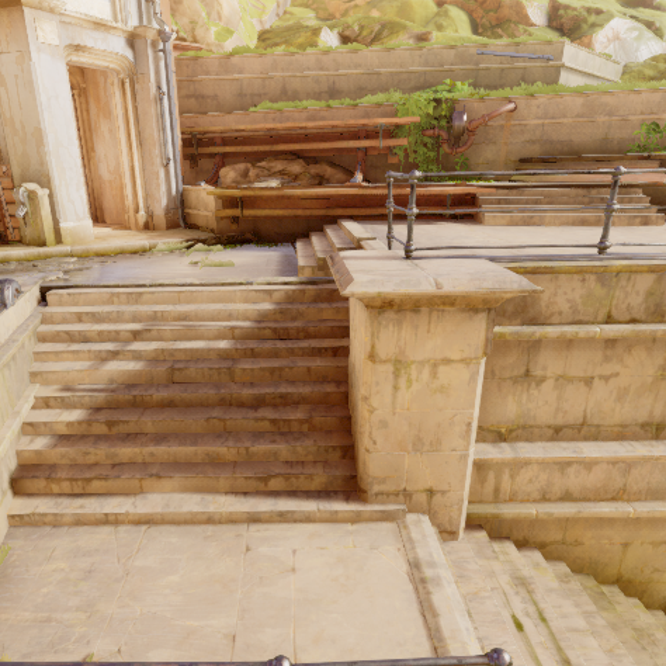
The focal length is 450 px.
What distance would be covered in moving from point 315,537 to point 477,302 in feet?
9.06

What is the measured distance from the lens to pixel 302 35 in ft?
51.0

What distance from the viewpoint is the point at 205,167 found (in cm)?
1265

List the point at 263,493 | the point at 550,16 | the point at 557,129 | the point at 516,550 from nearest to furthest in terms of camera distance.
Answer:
the point at 263,493
the point at 516,550
the point at 557,129
the point at 550,16

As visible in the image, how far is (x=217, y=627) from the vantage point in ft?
12.0

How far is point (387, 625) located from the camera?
12.4 ft

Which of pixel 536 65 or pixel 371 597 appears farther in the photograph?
pixel 536 65

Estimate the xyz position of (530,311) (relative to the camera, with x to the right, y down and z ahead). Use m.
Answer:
(2.04, -0.24, 4.97)

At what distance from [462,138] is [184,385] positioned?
374 inches

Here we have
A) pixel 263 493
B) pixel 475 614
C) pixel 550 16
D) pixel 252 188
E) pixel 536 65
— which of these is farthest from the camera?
pixel 550 16

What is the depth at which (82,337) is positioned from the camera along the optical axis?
591 centimetres

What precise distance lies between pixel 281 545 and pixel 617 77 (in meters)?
18.0

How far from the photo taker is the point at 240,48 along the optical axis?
1229 cm

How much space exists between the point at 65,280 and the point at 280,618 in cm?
582

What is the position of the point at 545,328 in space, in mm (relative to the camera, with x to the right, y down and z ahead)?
(2183, -65, 4944)

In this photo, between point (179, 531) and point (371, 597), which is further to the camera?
point (179, 531)

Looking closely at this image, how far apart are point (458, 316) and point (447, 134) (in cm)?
861

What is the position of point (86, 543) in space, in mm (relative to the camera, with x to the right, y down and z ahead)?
(-2467, 2084, 4331)

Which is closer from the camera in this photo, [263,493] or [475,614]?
[475,614]

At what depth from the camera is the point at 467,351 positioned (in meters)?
4.33

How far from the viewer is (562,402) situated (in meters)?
5.39

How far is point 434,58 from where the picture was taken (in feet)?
40.3

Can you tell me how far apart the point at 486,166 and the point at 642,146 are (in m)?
3.29
